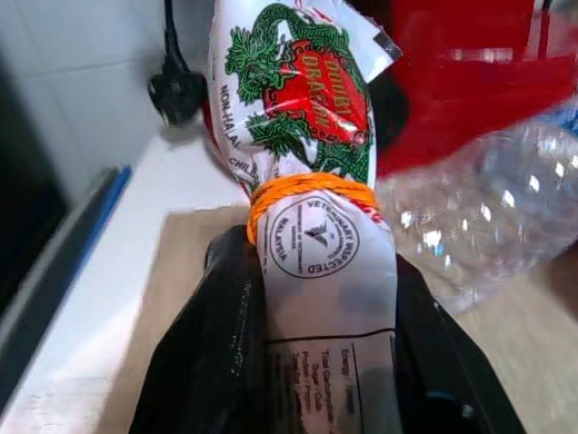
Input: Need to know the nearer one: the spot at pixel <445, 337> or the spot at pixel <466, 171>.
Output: spot at pixel <445, 337>
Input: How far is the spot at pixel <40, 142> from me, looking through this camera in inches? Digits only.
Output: 18.0
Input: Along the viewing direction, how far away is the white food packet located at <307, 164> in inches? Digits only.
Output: 3.3
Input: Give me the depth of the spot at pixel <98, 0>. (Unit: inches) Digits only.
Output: 15.8
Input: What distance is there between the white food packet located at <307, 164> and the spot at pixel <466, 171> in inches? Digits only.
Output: 5.8
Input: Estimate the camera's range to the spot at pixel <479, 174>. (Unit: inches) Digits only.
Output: 8.0
